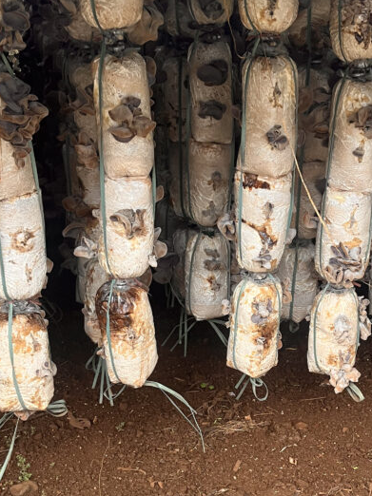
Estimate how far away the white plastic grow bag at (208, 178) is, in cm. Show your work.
Edges: (209, 142), (207, 227)
Real size ≈ 22.5 cm
Size in the image = sqrt((209 - 207)^2 + (227 - 142)^2) = 85 px
Focal length ≈ 750 px
Depth = focal length * real size / size in the image = 750 * 22.5 / 85 = 198.5 cm
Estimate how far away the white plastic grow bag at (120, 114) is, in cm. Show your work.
Edges: (123, 50), (137, 178)
Real size ≈ 27.4 cm
Size in the image = sqrt((137 - 123)^2 + (178 - 50)^2) = 129 px
Depth = focal length * real size / size in the image = 750 * 27.4 / 129 = 159.3 cm
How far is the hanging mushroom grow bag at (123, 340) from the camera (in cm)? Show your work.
Edges: (119, 279), (136, 388)
Real size ≈ 27.4 cm
Size in the image = sqrt((136 - 119)^2 + (388 - 279)^2) = 110 px
Depth = focal length * real size / size in the image = 750 * 27.4 / 110 = 186.8 cm
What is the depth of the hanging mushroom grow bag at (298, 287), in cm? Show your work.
Edges: (295, 243), (301, 321)
Real size ≈ 23.1 cm
Size in the image = sqrt((301 - 295)^2 + (321 - 243)^2) = 78 px
Depth = focal length * real size / size in the image = 750 * 23.1 / 78 = 222.1 cm
